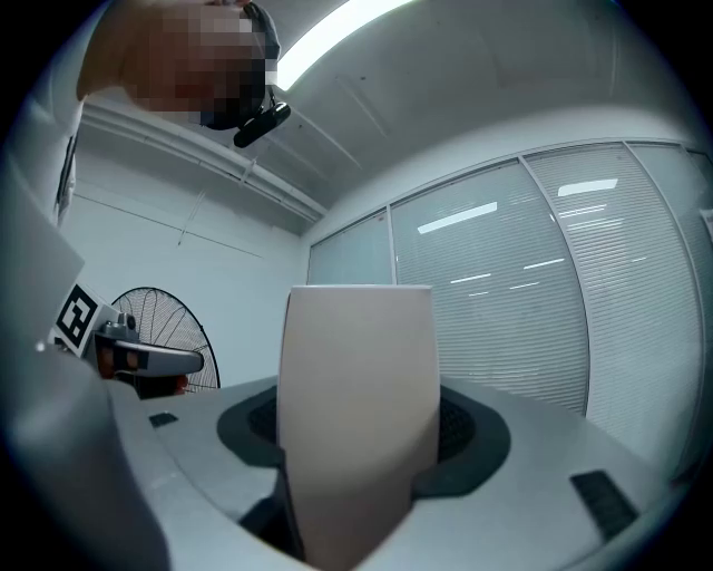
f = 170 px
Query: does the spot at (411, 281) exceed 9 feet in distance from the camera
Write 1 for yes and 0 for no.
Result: 0
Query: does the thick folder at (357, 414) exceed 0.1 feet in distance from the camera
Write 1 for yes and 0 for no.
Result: 1
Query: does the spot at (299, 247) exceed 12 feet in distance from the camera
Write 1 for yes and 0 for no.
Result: 0
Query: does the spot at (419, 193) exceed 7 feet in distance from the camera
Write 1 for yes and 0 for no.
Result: 0
